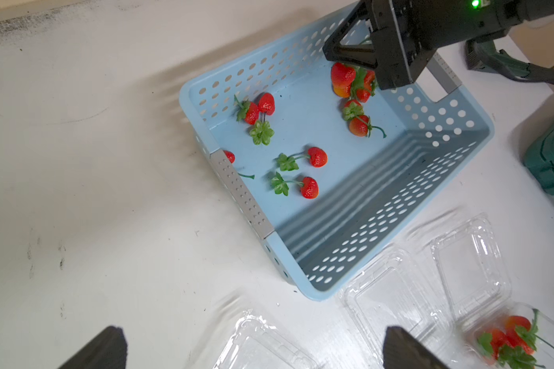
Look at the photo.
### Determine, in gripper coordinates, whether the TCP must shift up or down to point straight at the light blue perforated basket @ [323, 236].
down

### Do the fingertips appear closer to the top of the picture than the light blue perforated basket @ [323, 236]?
no

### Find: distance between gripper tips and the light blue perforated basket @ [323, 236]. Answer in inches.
9.0 inches

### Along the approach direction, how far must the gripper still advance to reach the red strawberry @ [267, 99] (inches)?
10.8 inches

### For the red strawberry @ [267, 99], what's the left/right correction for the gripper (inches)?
right: 0.6 inches

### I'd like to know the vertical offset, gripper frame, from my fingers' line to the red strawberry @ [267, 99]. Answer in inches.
up: 1.3 inches

